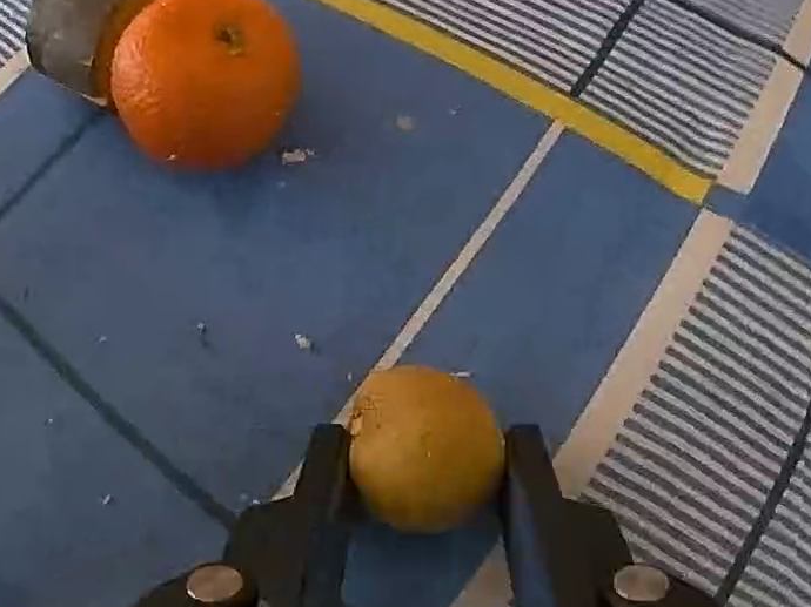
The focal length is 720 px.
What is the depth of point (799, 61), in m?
0.158
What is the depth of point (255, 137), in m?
0.139
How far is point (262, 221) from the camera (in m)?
0.147
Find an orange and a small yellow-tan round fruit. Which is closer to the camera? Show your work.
Orange: pixel (206, 74), depth ≈ 12.9 cm
Small yellow-tan round fruit: pixel (424, 452), depth ≈ 10.2 cm
Comparison: 10.2 < 12.9
Answer: small yellow-tan round fruit
